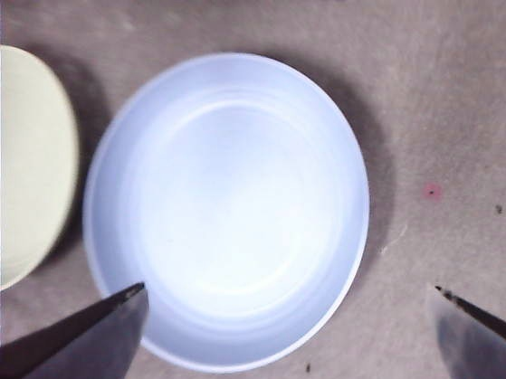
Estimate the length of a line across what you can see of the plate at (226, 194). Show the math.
Physical size ≈ 20.0 cm
Edge pixels: (133, 96), (322, 324)
Apparent size = √((322 - 133)² + (324 - 96)²) = 296 px
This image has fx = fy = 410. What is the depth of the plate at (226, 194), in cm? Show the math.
Depth = focal length × physical size / apparent size = 410 × 20.0 / 296 = 27.7 cm
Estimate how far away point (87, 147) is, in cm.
32.8
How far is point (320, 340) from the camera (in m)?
0.262
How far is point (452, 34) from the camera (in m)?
0.246
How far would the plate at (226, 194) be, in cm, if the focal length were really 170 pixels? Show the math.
Depth = focal length × physical size / apparent size = 170 × 20.0 / 296 = 11.5 cm
